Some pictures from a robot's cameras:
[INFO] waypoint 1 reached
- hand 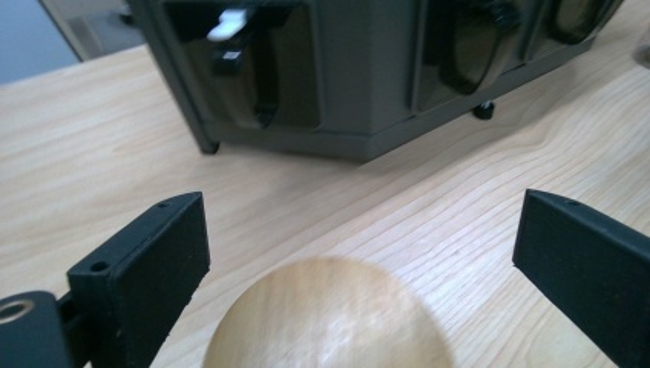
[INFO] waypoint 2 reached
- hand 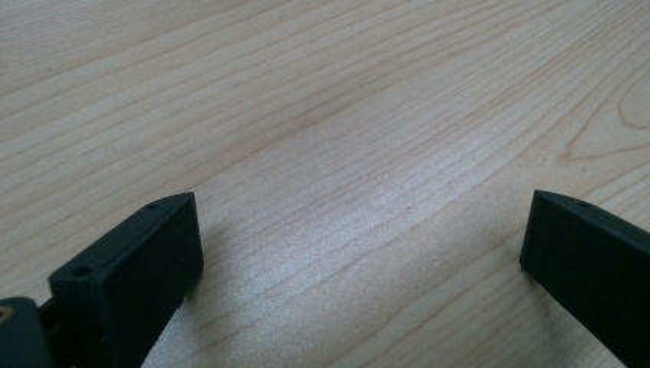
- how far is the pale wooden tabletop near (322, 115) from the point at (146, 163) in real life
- The point at (146, 163) and the pale wooden tabletop near (322, 115) sit about 73 millimetres from each other.
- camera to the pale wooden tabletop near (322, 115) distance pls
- The distance from the camera to the pale wooden tabletop near (322, 115) is 140 millimetres.
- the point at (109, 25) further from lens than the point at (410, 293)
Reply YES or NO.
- YES
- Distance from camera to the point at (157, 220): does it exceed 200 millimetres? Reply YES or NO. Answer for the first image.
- NO
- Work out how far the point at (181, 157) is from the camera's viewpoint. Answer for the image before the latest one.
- The range from the camera to the point at (181, 157) is 264 millimetres.
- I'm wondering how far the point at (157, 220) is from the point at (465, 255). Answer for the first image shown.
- Between the point at (465, 255) and the point at (157, 220), the distance is 166 millimetres.
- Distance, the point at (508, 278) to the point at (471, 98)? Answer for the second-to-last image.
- Taking depth into account, the point at (508, 278) and the point at (471, 98) are 142 millimetres apart.
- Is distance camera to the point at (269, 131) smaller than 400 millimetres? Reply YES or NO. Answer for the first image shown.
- YES
